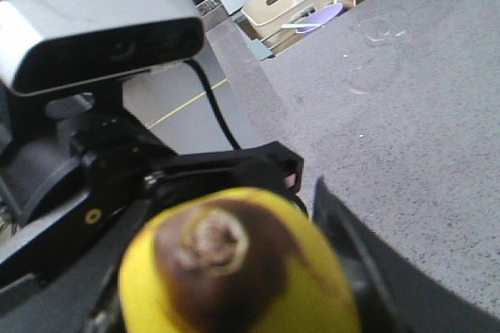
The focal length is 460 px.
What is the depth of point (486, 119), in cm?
52.6
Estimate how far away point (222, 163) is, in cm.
18.2
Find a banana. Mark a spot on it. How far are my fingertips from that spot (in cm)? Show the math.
Where the fingertips would meet: at (239, 232), depth ≈ 11.7 cm
Banana: at (228, 266), depth ≈ 6.9 cm
Ahead = object depth - fingertip depth = 6.9 - 11.7 = -4.8 cm
Right of the fingertips ≈ -0.3 cm
Down from the fingertips ≈ -0.8 cm
Total distance = √(ahead² + right² + down²) = √((-4.8)² + (-0.3)² + (-0.8)²) = 4.9 cm
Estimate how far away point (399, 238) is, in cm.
45.4
